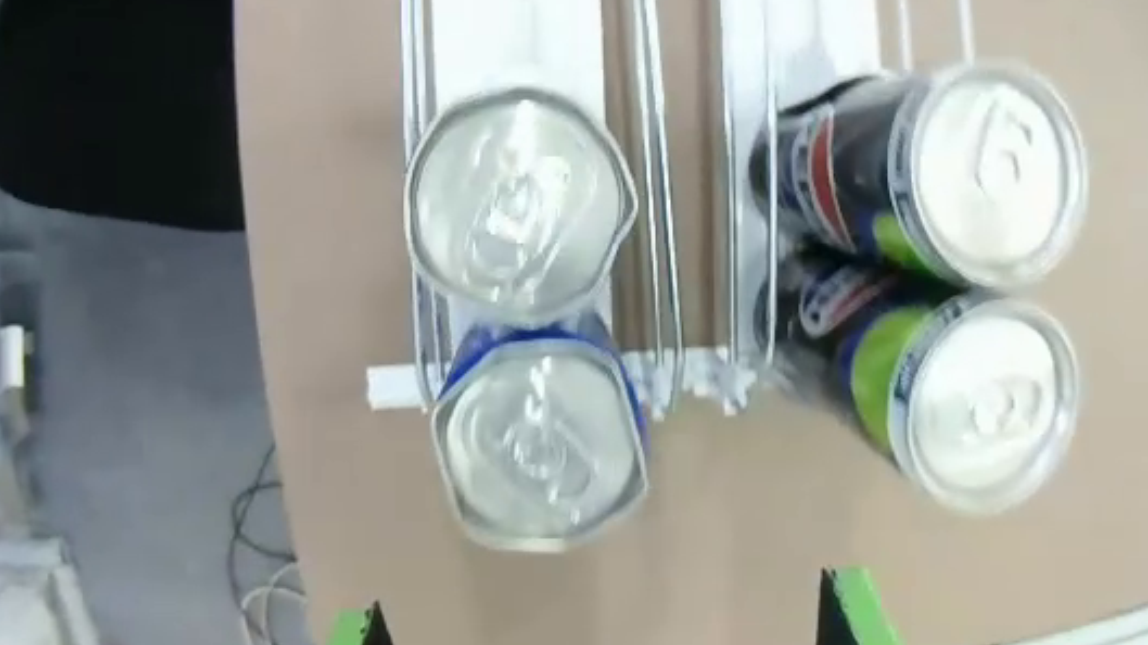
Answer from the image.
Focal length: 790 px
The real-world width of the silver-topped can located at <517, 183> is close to 0.049 meters.
